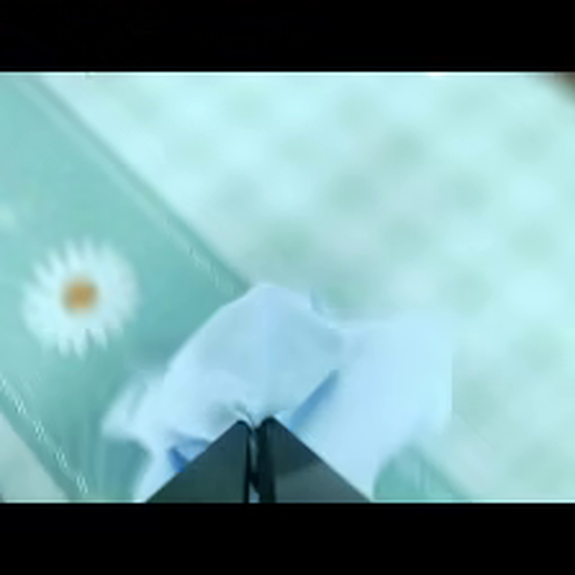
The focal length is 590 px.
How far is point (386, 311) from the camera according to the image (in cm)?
53.7

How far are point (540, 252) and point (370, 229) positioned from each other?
152 mm

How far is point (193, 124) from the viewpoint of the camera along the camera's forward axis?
63.1 cm

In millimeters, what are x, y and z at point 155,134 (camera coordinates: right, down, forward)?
(-102, -200, 636)

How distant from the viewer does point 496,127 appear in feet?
1.858

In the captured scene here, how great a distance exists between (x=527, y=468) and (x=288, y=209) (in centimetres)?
31.4

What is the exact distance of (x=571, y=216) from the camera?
1.769 feet

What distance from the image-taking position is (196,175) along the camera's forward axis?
61.4 cm

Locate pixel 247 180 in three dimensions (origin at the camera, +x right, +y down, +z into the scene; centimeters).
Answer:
(-0.2, -14.3, 60.7)

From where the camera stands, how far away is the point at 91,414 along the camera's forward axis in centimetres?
54.2

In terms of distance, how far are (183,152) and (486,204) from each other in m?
0.309

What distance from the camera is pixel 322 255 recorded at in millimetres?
566

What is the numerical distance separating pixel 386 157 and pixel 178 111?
0.229 metres

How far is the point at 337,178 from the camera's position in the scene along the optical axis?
58.8 cm

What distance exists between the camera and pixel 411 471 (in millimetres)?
495

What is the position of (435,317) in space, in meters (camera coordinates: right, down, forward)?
(0.167, -0.002, 0.530)

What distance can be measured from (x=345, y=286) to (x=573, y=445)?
0.231 meters

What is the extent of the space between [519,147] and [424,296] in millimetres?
172
